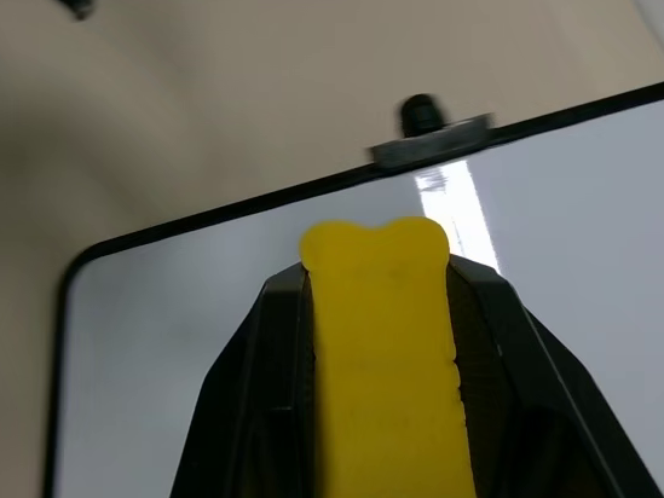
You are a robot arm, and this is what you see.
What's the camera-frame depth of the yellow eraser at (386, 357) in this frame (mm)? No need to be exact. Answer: Approx. 84 mm.
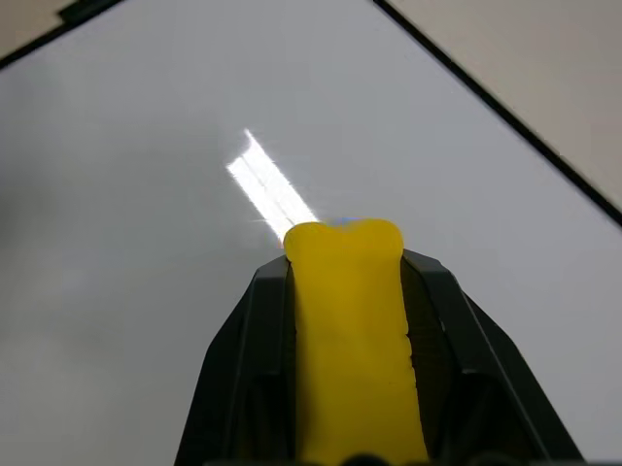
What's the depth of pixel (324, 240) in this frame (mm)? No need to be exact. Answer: Approx. 92 mm.
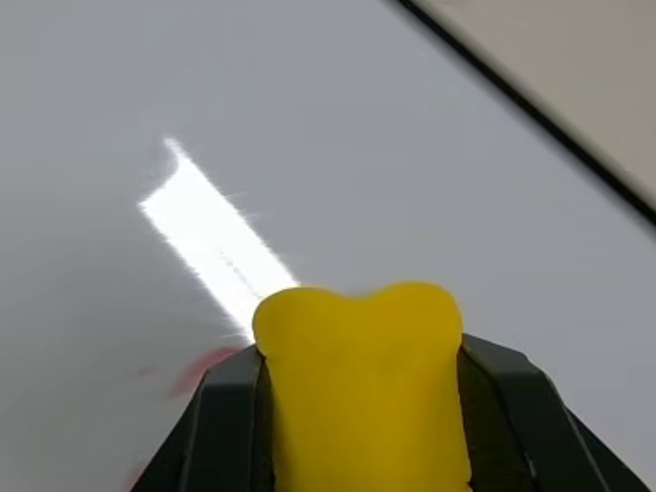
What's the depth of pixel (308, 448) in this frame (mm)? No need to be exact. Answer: Approx. 85 mm.
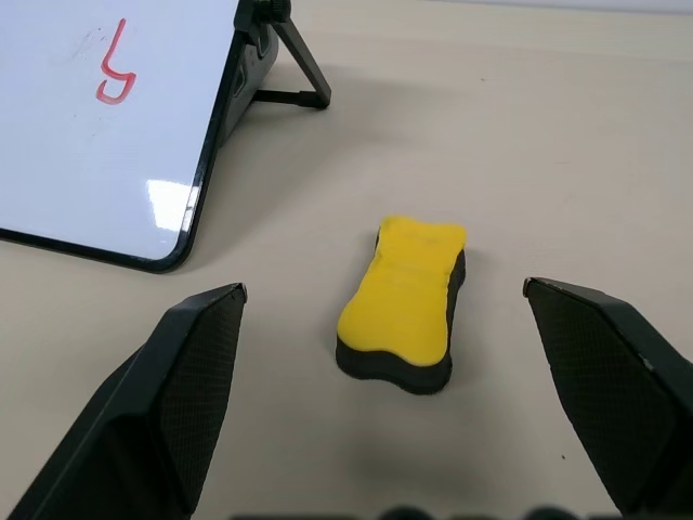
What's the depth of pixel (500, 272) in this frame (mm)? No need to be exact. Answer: Approx. 179 mm.
